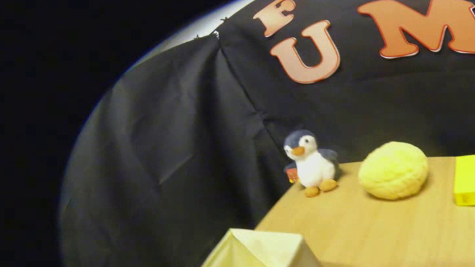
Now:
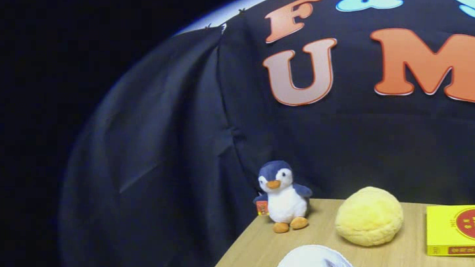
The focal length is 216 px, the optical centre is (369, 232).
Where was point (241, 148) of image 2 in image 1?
[272, 129]
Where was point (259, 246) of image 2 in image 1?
[291, 211]
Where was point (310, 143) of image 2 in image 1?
[336, 113]
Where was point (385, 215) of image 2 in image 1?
[405, 163]
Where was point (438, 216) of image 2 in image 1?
[467, 164]
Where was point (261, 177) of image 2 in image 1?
[286, 146]
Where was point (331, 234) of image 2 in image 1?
[359, 192]
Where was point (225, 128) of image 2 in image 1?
[253, 114]
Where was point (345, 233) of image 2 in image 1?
[367, 186]
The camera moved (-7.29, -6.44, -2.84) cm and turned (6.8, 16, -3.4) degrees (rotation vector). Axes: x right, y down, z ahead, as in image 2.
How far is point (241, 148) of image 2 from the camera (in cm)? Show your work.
Same point in image 1: (272, 129)
Lens distortion: too large to triangulate
Depth by eye ~ 76.7 cm
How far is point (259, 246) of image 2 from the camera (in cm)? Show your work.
Same point in image 1: (291, 211)
Lens distortion: too large to triangulate
Depth by eye ~ 53.8 cm
